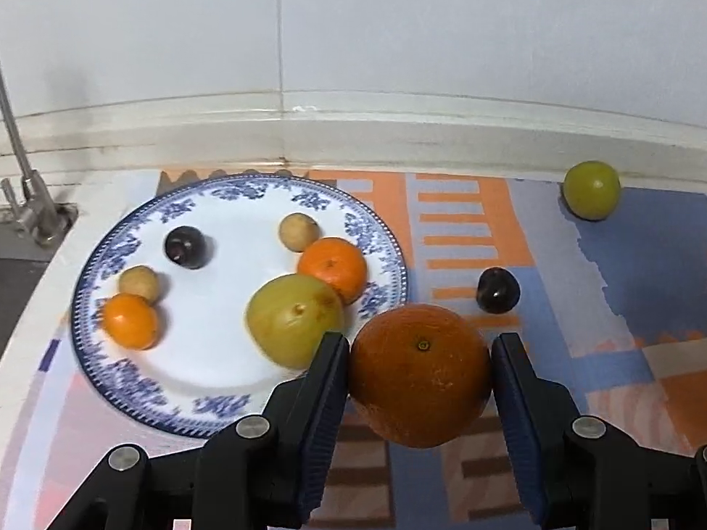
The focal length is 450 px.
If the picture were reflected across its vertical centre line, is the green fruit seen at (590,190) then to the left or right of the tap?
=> Left
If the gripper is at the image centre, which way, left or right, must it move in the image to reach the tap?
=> Left
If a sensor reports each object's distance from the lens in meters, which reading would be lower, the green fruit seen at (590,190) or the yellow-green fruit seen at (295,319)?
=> The yellow-green fruit
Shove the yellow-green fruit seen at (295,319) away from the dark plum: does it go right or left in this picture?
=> Left
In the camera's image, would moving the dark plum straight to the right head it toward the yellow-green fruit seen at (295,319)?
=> No
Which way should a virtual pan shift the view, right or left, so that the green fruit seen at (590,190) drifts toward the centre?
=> Right
